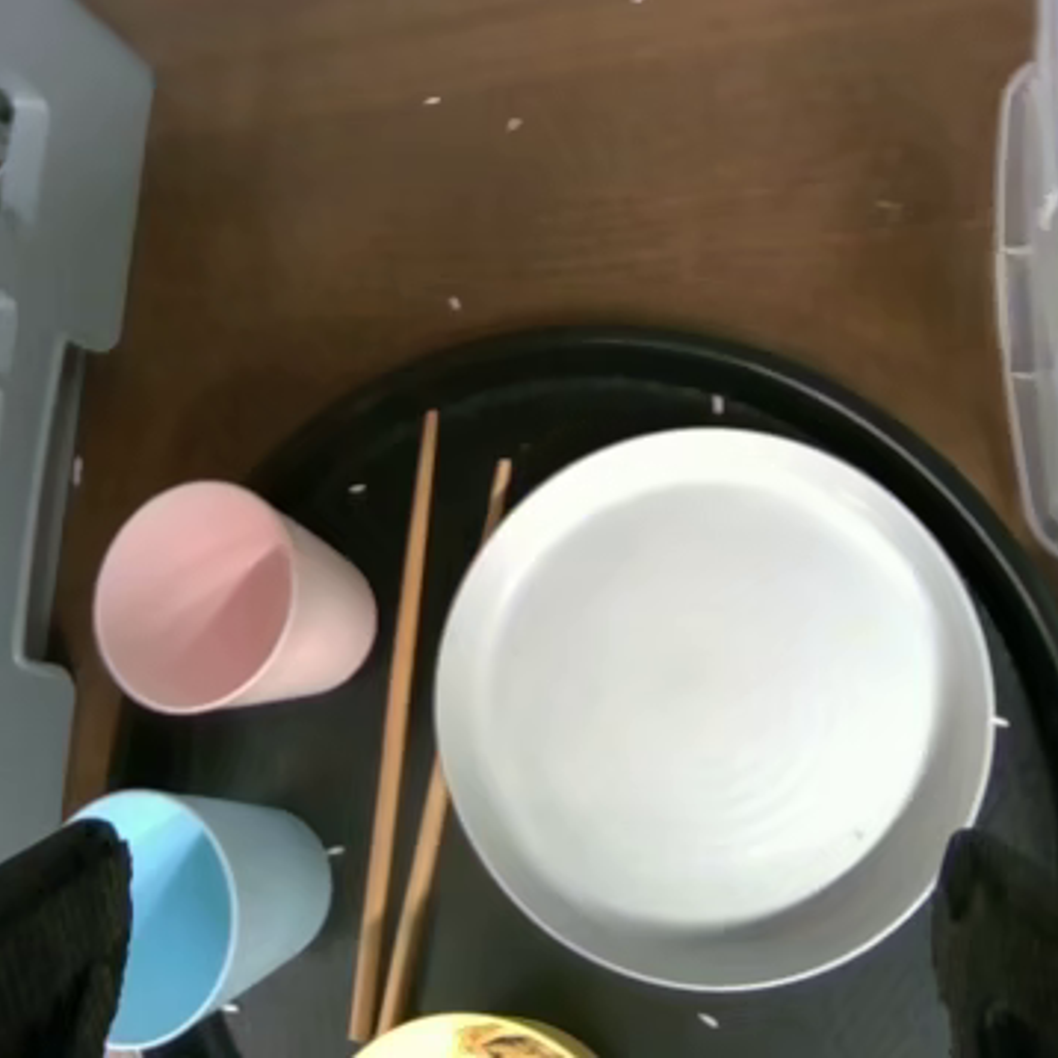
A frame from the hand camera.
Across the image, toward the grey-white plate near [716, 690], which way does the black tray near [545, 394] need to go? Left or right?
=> right
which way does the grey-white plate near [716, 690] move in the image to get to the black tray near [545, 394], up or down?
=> up
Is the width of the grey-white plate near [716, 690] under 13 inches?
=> yes
